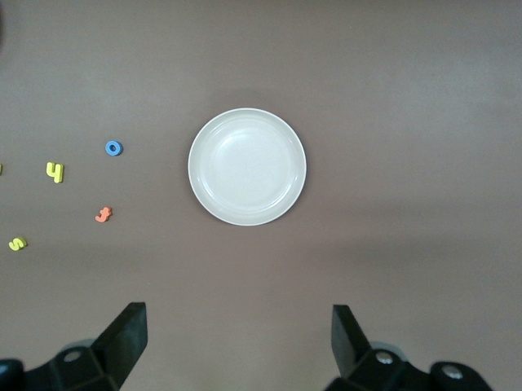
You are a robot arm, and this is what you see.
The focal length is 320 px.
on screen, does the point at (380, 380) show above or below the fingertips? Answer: below
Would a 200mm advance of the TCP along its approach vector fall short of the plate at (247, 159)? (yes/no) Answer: yes
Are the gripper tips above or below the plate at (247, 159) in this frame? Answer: below
